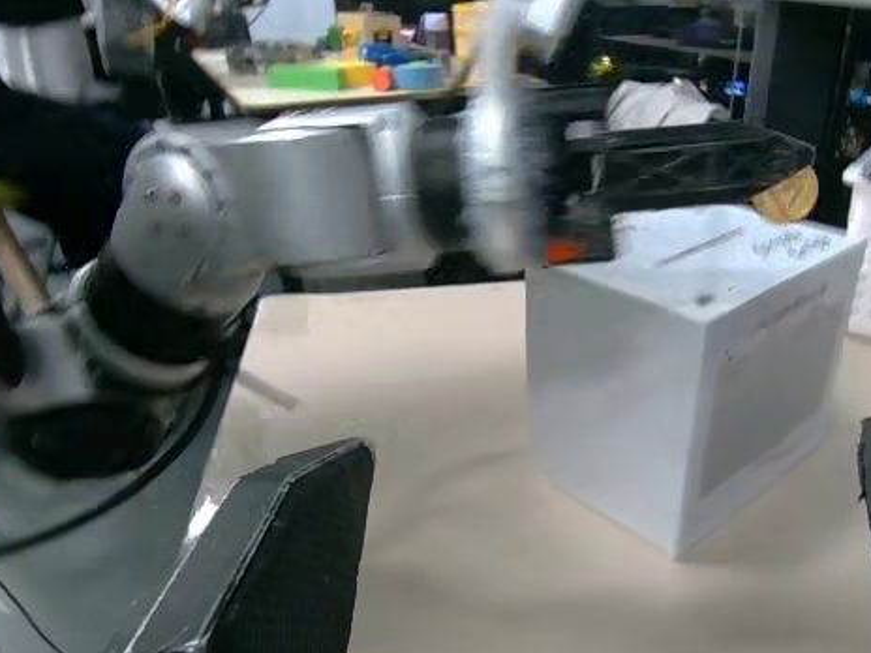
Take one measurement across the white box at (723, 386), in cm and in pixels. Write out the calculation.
Actual size: about 18.6 cm
Edges: (529, 344), (828, 409)
Size in pixels = sqrt((828 - 529)^2 + (409 - 344)^2) = 306 px
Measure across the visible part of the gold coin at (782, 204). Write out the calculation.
Actual size: about 2.4 cm
Edges: (763, 215), (818, 185)
Size in pixels = sqrt((818 - 763)^2 + (215 - 185)^2) = 63 px
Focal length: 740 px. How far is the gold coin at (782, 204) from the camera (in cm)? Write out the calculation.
Distance = focal length * actual size / size in pixels = 740 * 2.4 / 63 = 28.2 cm
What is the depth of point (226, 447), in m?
0.478
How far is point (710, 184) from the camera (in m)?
0.260
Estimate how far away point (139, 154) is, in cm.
27.4
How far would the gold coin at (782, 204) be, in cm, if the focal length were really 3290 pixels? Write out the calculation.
Distance = focal length * actual size / size in pixels = 3290 * 2.4 / 63 = 125.3 cm
